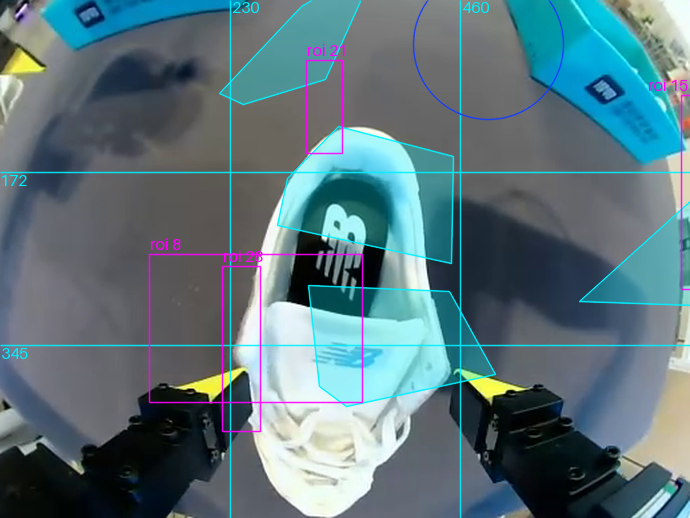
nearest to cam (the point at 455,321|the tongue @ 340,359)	The tongue @ 340,359
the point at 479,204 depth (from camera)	248 mm
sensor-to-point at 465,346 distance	238 mm
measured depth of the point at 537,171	261 mm
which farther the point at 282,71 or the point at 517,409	The point at 282,71
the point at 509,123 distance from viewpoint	261 mm
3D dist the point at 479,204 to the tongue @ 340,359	205 mm
